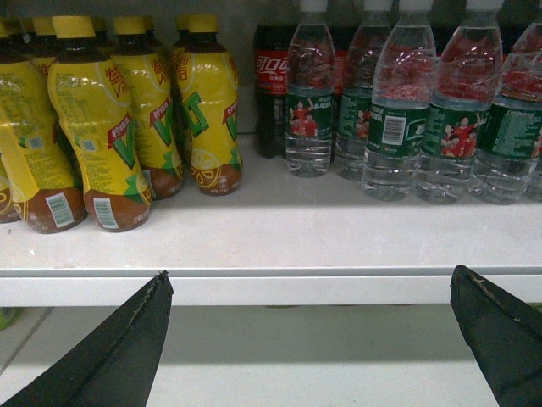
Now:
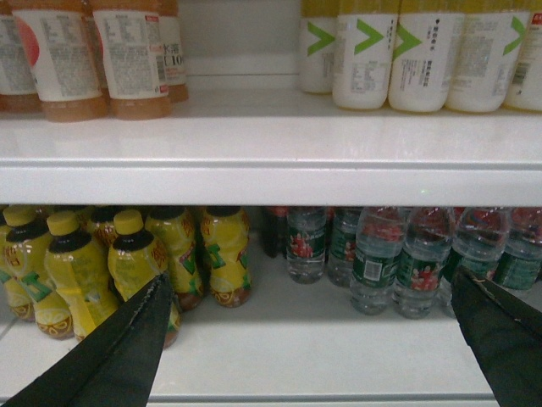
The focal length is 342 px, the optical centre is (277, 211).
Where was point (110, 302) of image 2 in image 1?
[58, 160]
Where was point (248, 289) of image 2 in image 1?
[238, 172]
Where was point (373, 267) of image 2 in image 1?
[394, 125]
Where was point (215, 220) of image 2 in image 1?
[194, 58]
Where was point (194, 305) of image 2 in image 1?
[171, 191]
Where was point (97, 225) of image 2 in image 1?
[41, 58]
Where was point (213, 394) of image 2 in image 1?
[189, 269]
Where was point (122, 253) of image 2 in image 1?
[64, 64]
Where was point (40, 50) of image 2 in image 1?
out of view
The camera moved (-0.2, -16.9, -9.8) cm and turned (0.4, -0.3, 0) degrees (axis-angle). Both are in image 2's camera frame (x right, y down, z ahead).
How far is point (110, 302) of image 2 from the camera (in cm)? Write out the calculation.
Match in image 1: (58, 160)
Lens distortion: small
Corrected for the turn = (58, 160) rotated by (-0.4, 0.3, 0) degrees = (61, 163)
Shift in y = 163 - 302 = -139 px
Pixels from centre = 163 - 211 = -48 px
Depth = (focal length · move down - pixels from centre · move ahead) / shift = (342 · (-16.9) - (-48) · (-9.8)) / (-139) = (-5779.8 - 470.4) / (-139) = -6250.2 / (-139) = 45.0 cm
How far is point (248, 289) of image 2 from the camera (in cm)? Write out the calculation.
Match in image 1: (238, 172)
Lens distortion: small
Corrected for the turn = (238, 172) rotated by (-0.4, 0.3, 0) degrees = (240, 174)
Shift in y = 174 - 289 = -115 px
Pixels from centre = 174 - 211 = -37 px
Depth = (focal length · move down - pixels from centre · move ahead) / shift = (342 · (-16.9) - (-37) · (-9.8)) / (-115) = (-5779.8 - 362.6) / (-115) = -6142.4 / (-115) = 53.4 cm
